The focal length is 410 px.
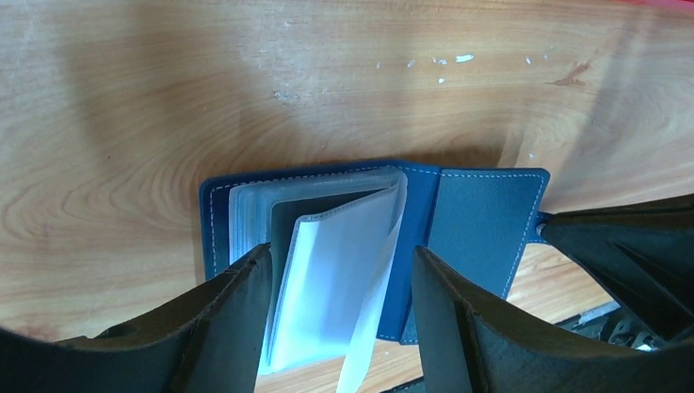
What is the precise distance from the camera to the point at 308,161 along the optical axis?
0.162 m

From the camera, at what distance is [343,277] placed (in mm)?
166

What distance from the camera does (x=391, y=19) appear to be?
0.150 meters

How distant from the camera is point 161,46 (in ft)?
0.397

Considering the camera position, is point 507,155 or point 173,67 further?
point 507,155

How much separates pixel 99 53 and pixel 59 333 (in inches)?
4.08

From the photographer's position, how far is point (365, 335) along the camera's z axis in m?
0.191

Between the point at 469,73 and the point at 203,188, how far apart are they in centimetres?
11.9

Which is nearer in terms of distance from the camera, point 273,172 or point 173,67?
point 173,67

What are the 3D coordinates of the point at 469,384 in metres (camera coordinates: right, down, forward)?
(0.025, 0.038, 0.081)

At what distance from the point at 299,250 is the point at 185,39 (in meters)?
0.078

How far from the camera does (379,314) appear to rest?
0.633ft

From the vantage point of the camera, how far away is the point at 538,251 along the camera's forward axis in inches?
10.63

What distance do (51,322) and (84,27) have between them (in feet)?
0.342

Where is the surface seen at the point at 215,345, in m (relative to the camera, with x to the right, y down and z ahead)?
(-0.027, 0.030, 0.082)

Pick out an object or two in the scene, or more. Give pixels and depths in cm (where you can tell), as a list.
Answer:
- pale clear sleeve [344, 268]
- dark panel [282, 235]: 15.0 cm

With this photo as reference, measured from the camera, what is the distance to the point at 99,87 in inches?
4.67
